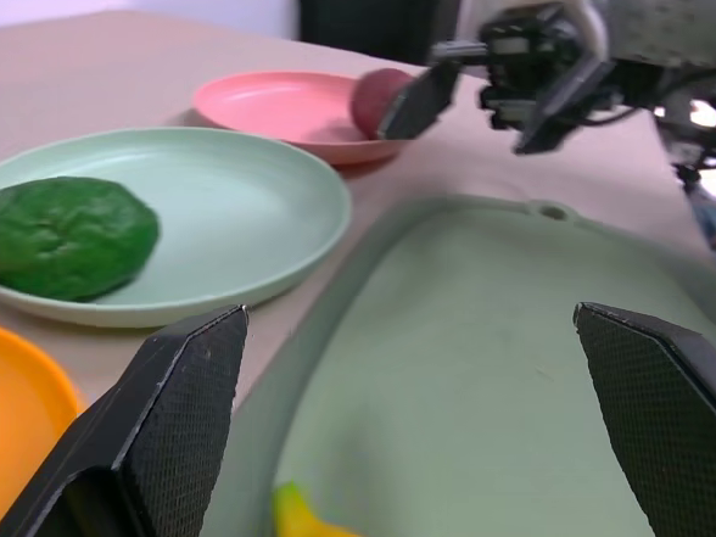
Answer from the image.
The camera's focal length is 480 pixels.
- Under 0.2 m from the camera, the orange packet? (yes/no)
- This image doesn't seem to have an orange packet in it.
- Looking at this photo, what's the depth of the dark-red fruit?
- ~0.373 m
